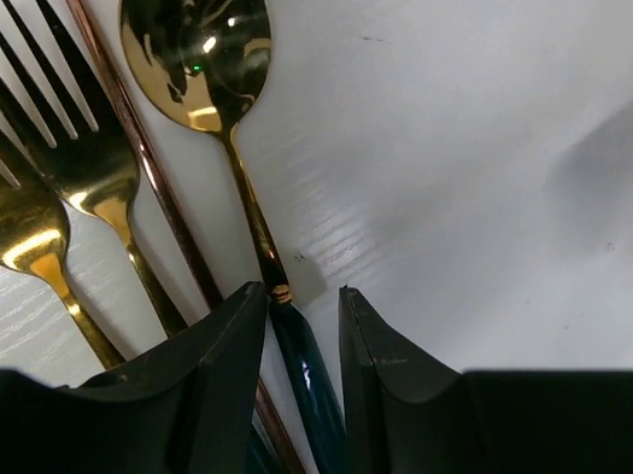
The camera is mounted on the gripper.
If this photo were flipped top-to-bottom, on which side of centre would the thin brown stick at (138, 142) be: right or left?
Left.
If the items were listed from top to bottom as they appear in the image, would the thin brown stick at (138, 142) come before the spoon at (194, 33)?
No.
